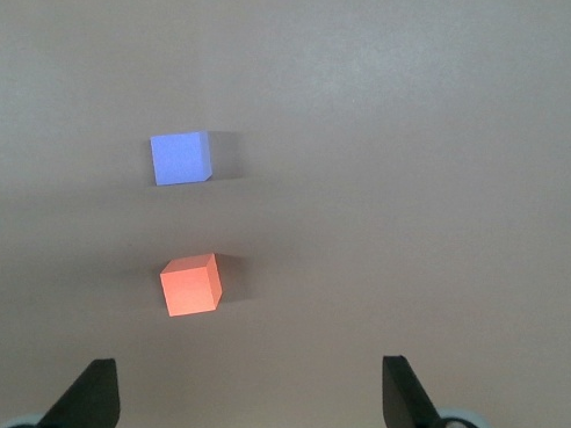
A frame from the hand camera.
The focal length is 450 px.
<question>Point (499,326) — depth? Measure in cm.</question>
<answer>64.7 centimetres</answer>
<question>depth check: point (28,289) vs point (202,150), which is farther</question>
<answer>point (28,289)</answer>
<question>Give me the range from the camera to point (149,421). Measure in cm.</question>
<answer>69.5 centimetres</answer>
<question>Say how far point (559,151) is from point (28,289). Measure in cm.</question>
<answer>76.4 centimetres</answer>
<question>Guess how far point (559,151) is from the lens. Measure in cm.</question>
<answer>58.9 centimetres</answer>
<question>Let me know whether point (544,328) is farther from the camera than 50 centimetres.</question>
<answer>yes</answer>
